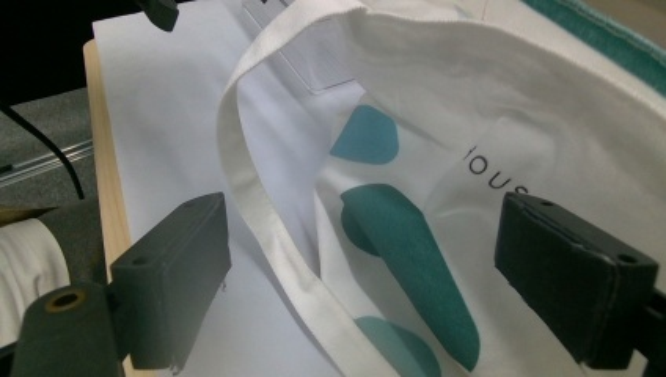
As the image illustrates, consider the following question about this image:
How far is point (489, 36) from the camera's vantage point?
0.414ft

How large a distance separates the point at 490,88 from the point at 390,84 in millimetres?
72

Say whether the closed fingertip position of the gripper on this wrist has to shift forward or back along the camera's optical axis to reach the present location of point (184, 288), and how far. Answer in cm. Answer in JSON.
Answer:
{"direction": "back", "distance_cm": 4.1}

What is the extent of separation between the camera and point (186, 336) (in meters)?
0.071

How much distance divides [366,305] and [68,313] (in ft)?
0.574

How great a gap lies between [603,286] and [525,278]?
0.075 ft

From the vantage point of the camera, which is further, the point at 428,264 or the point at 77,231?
the point at 77,231

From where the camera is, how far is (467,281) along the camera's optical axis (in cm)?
16.4

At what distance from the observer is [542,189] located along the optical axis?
14.7 cm

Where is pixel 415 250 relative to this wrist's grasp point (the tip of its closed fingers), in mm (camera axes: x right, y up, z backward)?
(33, -25, -61)

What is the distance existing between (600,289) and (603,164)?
3.22 inches

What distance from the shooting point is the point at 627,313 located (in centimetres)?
6.3

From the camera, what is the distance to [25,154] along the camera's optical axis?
3.876ft

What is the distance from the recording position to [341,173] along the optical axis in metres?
0.221

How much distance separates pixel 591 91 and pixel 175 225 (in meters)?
0.133

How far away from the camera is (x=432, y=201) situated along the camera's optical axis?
0.607 feet

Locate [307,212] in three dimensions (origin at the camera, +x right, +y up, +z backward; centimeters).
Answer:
(-2.0, -2.0, -27.0)

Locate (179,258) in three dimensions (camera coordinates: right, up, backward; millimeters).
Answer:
(-31, -14, -69)

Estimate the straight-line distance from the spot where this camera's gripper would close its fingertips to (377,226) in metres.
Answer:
0.078

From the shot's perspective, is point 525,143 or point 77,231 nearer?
point 525,143

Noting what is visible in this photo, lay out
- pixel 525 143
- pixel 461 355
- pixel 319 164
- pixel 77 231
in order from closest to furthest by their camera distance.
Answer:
pixel 525 143 → pixel 461 355 → pixel 319 164 → pixel 77 231

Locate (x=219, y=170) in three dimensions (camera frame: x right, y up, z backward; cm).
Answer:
(-9.9, 1.5, -29.9)

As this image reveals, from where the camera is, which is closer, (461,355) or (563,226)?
(563,226)

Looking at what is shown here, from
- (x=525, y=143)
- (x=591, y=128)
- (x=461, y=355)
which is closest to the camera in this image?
(x=591, y=128)

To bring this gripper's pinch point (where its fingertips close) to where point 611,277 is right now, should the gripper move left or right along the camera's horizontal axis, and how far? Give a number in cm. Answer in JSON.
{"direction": "right", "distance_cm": 4.3}

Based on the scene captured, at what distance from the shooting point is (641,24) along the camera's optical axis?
1.121 m

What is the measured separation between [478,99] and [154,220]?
24.6 cm
